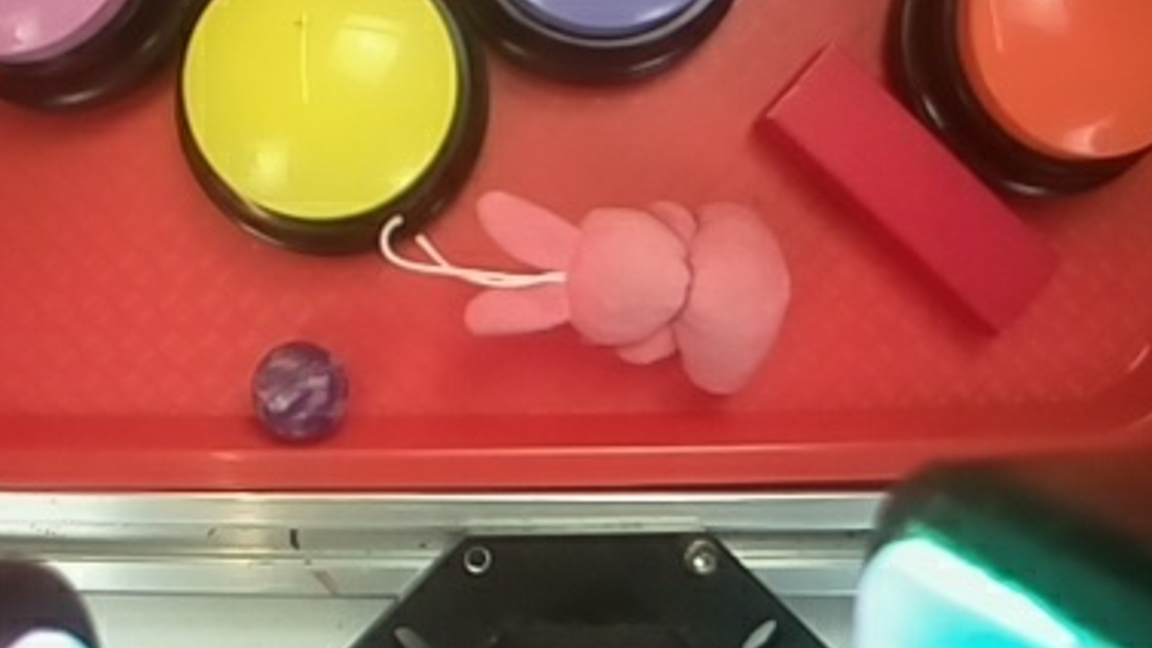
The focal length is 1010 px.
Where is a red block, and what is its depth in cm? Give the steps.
Location: (906, 187)
Opposite edges: (794, 83), (1032, 299)
Span in pixels = sqrt((1032 - 794)**2 + (299 - 83)**2) = 321 px
Real span ~ 9.1 cm
Depth = focal length * real span / span in pixels = 1010 * 9.1 / 321 = 28.6 cm
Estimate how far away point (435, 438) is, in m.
0.281
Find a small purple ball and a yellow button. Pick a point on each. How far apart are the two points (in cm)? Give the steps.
Small purple ball: at (297, 392), depth ~ 26.6 cm
Yellow button: at (325, 81), depth ~ 25.1 cm
Difference in the image plane ~ 8.0 cm
Depth difference = 26.6 - 25.1 = 1.5 cm
Distance = sqrt(difference in the image plane**2 + depth difference**2) = sqrt(8.0**2 + 1.5**2) = 8.1 cm
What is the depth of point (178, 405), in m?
0.288
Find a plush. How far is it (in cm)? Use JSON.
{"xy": [640, 285], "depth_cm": 24.9}
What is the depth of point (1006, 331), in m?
0.287
